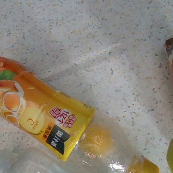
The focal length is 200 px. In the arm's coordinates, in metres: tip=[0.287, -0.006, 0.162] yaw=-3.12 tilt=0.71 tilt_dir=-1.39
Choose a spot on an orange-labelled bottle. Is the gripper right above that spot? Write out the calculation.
Orange-labelled bottle: pixel (50, 119)
Where the gripper would land: (82, 136)
Offset right in the picture ≈ -0.030 m
Offset up in the picture ≈ 0.016 m
Picture right, in the arm's axes = (cos(yaw), sin(yaw)) = (cos(-3.12), sin(-3.12)) = (-1.000, -0.022)
Picture up, in the arm's axes = (-sin(yaw), cos(yaw)) = (0.022, -1.000)
Move = offset right * picture right + offset up * picture up = -0.030 * (-1.000, -0.022) + 0.016 * (0.022, -1.000) = (0.030, -0.015) m
Goal = tip + move = (0.287, -0.006) + (0.030, -0.015) = (0.317, -0.021) m
Distance to move = sqrt(0.030^2 + (-0.015)^2) = 0.034 m
Lined up (within 0.02 m)? 0.034 >= 0.02, so no
